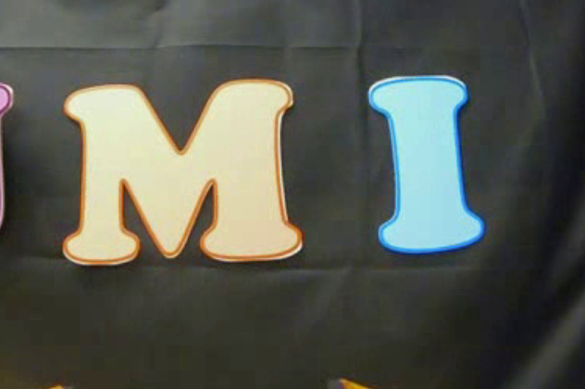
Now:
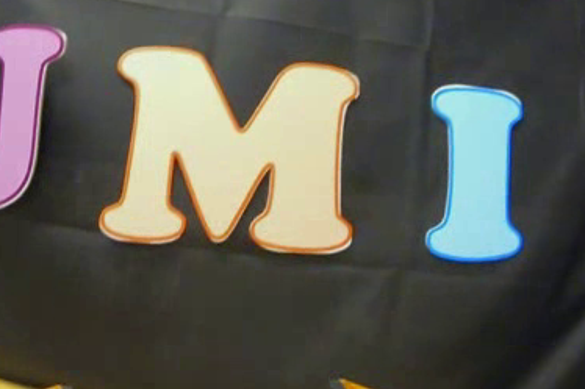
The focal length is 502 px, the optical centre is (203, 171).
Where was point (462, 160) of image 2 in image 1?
[407, 151]
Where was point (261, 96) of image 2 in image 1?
[197, 117]
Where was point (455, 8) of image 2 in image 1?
[383, 1]
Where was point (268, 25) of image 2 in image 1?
[198, 49]
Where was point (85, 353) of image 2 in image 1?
[76, 371]
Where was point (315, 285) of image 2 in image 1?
[274, 290]
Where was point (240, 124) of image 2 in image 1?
[179, 146]
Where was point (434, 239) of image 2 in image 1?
[387, 234]
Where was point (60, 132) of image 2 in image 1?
[22, 173]
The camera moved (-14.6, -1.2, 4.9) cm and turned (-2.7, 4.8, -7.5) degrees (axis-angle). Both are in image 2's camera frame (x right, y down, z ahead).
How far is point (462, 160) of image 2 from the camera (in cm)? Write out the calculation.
Match in image 1: (407, 151)
Lens distortion: too large to triangulate
Depth: about 72.1 cm
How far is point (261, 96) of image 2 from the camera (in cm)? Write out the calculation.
Match in image 1: (197, 117)
Lens distortion: too large to triangulate
Depth: about 73.0 cm
